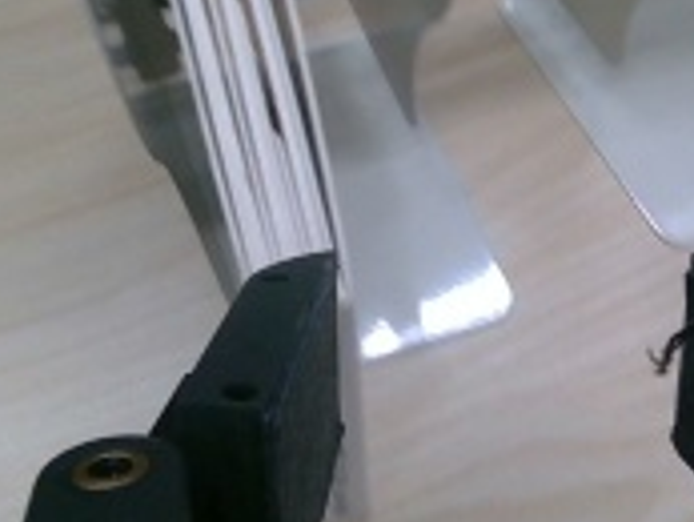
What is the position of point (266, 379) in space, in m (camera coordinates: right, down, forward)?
(-0.007, 0.011, 0.079)

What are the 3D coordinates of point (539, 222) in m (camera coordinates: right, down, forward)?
(0.068, -0.013, 0.299)

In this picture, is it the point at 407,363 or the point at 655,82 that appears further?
the point at 655,82

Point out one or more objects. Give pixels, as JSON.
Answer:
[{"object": "book", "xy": [246, 82]}]

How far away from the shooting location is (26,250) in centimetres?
30.6

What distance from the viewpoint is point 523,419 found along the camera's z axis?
0.262 metres

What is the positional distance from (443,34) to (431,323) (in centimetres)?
13.2

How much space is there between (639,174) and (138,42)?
0.187 meters

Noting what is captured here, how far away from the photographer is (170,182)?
0.317 m

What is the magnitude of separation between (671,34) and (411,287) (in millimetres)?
159

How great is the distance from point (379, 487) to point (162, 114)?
0.530 ft

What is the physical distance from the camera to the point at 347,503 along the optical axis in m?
0.247

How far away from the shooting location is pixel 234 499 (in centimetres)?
7.6

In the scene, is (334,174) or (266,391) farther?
(334,174)

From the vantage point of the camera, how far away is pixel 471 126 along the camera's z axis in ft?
1.061

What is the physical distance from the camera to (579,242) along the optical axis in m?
0.294

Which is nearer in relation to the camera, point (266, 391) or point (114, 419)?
point (266, 391)

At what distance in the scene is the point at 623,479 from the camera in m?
0.249
